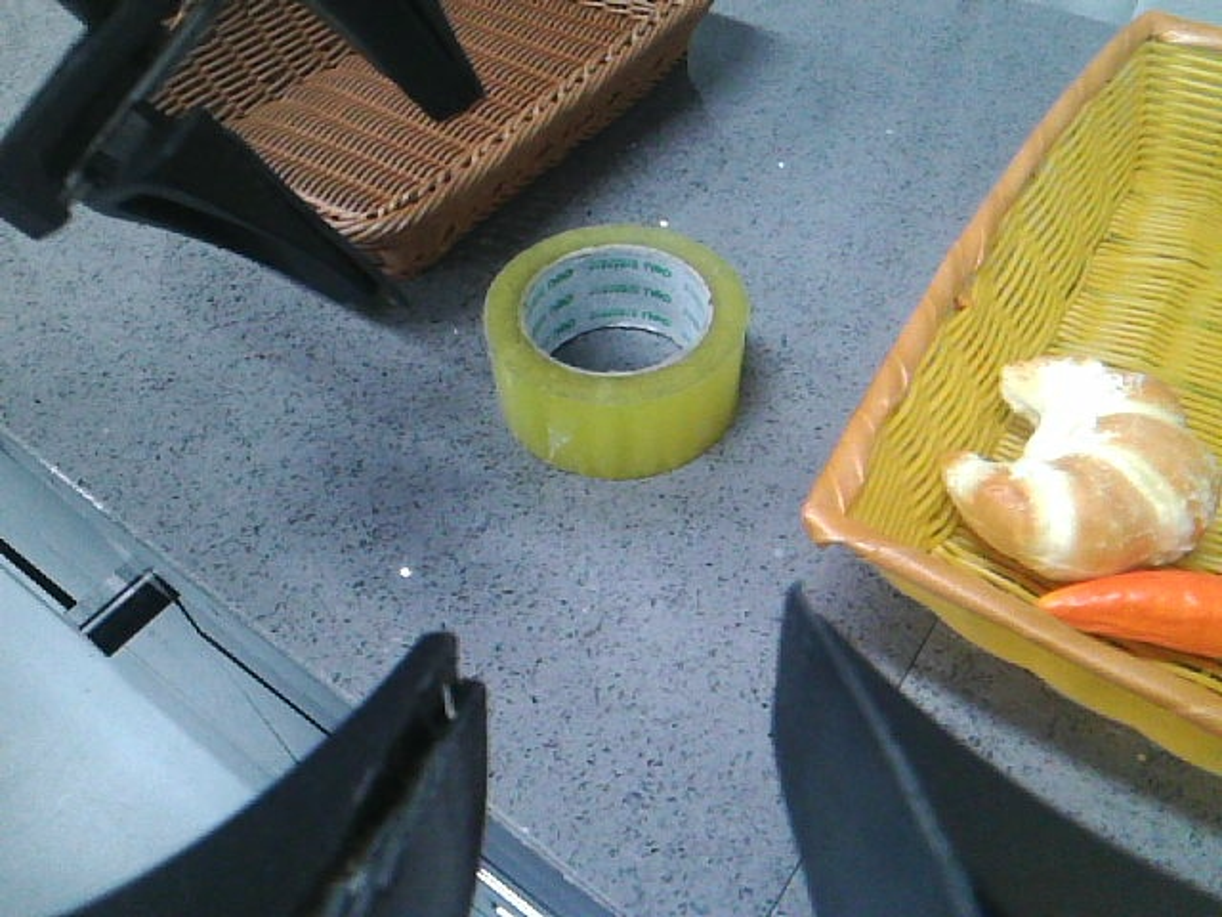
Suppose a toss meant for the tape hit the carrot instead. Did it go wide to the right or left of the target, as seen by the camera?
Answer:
right
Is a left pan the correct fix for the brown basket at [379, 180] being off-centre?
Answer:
yes
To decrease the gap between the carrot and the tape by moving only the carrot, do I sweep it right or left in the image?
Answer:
left
